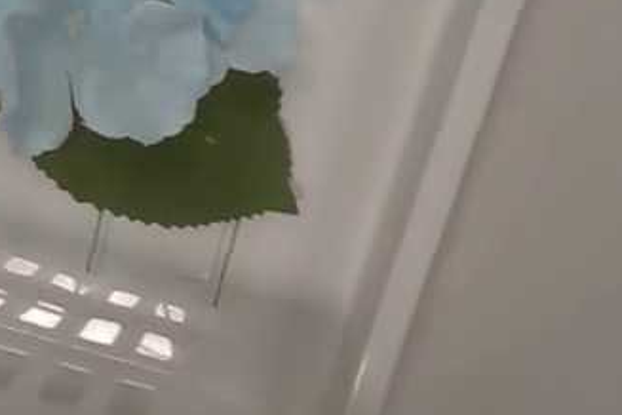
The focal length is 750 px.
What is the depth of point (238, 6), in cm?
22.9
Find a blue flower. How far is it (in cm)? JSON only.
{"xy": [92, 14], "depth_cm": 19.1}
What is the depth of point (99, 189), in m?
0.285
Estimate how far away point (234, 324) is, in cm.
29.9
